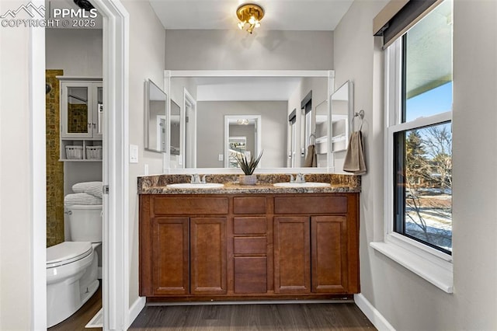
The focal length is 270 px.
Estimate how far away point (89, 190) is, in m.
2.412
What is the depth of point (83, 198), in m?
2.377
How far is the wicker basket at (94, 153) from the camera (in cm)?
249.2
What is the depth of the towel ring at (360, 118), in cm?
196.4
